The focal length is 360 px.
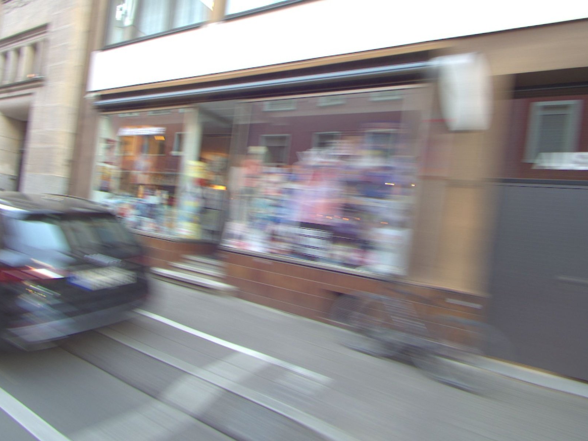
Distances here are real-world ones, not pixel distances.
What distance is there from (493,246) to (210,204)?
17.0 ft

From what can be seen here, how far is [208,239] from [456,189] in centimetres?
528

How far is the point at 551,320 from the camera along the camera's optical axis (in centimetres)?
451

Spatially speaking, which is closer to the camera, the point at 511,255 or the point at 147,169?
the point at 511,255

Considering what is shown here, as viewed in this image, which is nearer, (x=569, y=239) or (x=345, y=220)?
(x=569, y=239)

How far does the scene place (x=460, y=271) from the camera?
15.2 feet

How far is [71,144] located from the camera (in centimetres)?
889

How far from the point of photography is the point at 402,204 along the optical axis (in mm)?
5633

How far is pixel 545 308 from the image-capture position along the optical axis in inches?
178

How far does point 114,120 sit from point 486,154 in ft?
26.7

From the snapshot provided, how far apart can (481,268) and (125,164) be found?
908 centimetres

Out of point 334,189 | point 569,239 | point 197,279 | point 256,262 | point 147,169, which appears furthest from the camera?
point 147,169

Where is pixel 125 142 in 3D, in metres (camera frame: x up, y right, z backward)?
(2.09, -4.70, -9.96)

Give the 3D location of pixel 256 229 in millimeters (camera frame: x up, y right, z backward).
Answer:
(-146, -662, -6304)

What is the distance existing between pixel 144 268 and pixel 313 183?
9.72ft

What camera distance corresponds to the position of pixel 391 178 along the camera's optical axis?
5.74 meters

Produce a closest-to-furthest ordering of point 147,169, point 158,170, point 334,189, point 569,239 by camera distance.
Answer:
point 569,239 < point 334,189 < point 147,169 < point 158,170

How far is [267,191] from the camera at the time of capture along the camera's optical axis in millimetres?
6257

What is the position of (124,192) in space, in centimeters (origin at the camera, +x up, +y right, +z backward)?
(66, -418, -876)

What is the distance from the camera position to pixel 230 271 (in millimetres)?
6209

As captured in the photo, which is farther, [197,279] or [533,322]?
[197,279]

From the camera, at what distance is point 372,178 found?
5.85 m

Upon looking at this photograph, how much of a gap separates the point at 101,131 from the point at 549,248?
353 inches
